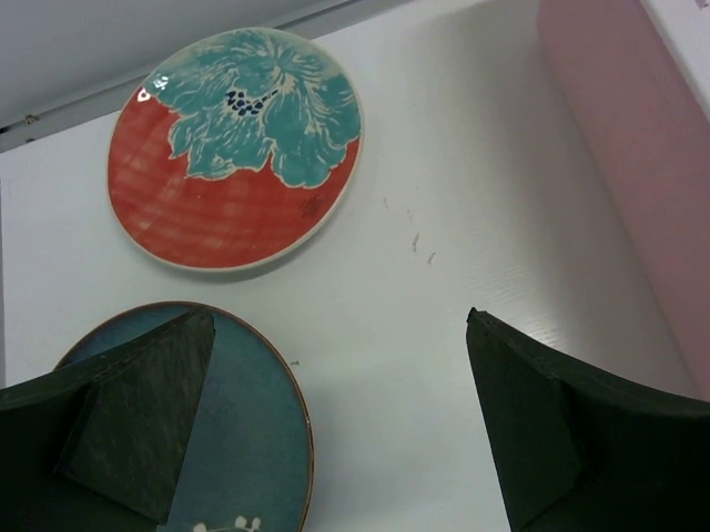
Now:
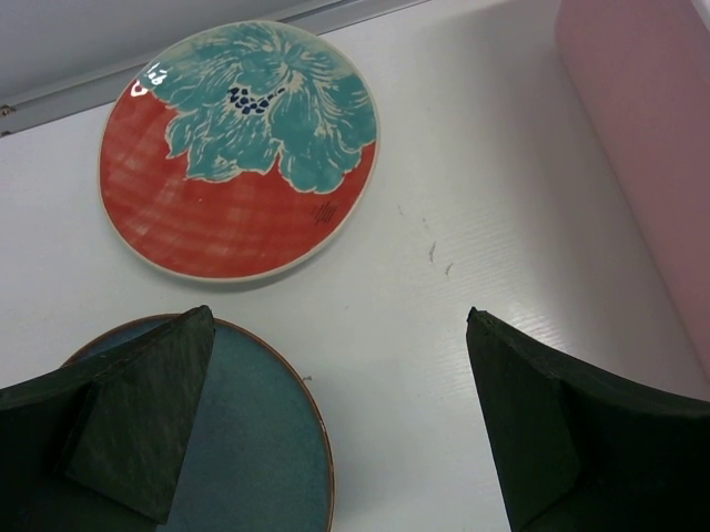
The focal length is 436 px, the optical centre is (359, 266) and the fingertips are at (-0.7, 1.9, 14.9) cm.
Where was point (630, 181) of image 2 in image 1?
[609, 171]
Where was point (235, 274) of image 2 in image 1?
[228, 264]
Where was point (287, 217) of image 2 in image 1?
[278, 211]
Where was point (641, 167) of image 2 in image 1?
[616, 158]
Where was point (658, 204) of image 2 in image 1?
[633, 193]
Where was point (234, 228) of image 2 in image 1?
[229, 222]
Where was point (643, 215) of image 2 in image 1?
[623, 205]
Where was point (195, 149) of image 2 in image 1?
[195, 149]
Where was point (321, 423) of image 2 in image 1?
[304, 409]
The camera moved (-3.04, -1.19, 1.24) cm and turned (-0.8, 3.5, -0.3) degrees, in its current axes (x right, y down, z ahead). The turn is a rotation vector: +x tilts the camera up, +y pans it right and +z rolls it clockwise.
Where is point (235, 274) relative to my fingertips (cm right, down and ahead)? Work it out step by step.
Same point in image 1: (228, 264)
Lens distortion: small
Without the rotation = (228, 264) rotated by (0.8, -3.5, 0.3) degrees = (198, 257)
Parallax in x = 198 - 235 = -37 px
Pixels from centre = 198 - 359 = -161 px
Depth = (focal length * move right - pixels from centre * move ahead) / parallax = (436 * (-3.04) - (-161) * 1.24) / (-37) = (-1325.44 - (-199.64)) / (-37) = -1125.8 / (-37) = 30.4 cm
Right of the camera = (x - centre x) * depth / focal length = (235 - 359) * 30.4 / 436 = -8.6 cm
Down from the camera = (y - centre y) * depth / focal length = (274 - 266) * 30.4 / 436 = 0.6 cm
From the fingertips = (right, down, depth) - fingertips = (-8.6, 0.6, 30.4) - (-0.7, 1.9, 14.9) = (-7.9, -1.3, 15.5) cm
Would closing now pinch that exact spot? no
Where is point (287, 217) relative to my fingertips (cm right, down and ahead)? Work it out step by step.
Same point in image 1: (278, 211)
Lens distortion: small
Without the rotation = (278, 211) rotated by (0.8, -3.5, 0.3) degrees = (250, 204)
Parallax in x = 250 - 287 = -37 px
Pixels from centre = 250 - 359 = -109 px
Depth = (focal length * move right - pixels from centre * move ahead) / parallax = (436 * (-3.04) - (-109) * 1.24) / (-37) = (-1325.44 - (-135.16)) / (-37) = -1190.28 / (-37) = 32.2 cm
Right of the camera = (x - centre x) * depth / focal length = (287 - 359) * 32.2 / 436 = -5.3 cm
Down from the camera = (y - centre y) * depth / focal length = (217 - 266) * 32.2 / 436 = -3.6 cm
From the fingertips = (right, down, depth) - fingertips = (-5.3, -3.6, 32.2) - (-0.7, 1.9, 14.9) = (-4.6, -5.5, 17.3) cm
Would closing now pinch that exact spot? no
